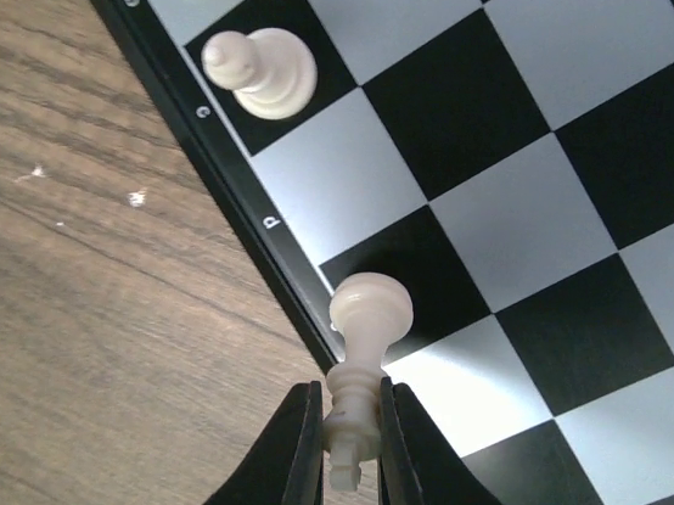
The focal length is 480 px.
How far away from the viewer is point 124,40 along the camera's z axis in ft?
0.382

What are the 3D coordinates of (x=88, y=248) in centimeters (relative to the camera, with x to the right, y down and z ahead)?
(-7.8, -0.1, 15.0)

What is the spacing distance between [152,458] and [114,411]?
2.0 cm

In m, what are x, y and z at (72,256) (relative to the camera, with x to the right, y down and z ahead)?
(-0.084, 0.001, 0.151)

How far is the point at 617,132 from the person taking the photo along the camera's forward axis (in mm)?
102

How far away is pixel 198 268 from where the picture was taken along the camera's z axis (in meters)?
0.145

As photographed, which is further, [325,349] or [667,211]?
[325,349]

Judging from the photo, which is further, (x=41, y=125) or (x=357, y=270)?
(x=41, y=125)

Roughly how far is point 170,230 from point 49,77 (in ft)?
0.189

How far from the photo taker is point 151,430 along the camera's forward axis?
0.161m

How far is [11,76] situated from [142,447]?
126 millimetres

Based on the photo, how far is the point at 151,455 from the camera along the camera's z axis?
0.163 meters

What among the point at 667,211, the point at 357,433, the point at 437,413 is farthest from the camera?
the point at 437,413

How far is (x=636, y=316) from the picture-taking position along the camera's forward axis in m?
0.110

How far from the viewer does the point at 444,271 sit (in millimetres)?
115

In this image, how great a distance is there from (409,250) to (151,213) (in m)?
0.080

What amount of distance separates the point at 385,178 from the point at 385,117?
1.4cm

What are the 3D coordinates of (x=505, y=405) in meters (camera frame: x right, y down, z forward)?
(0.043, 0.039, 0.121)

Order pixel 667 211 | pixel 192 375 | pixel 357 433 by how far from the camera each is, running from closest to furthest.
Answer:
pixel 357 433 → pixel 667 211 → pixel 192 375

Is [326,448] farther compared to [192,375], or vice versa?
[192,375]

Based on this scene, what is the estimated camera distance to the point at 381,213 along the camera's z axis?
115 millimetres

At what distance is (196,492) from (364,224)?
115 millimetres

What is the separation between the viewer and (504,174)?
0.108 m
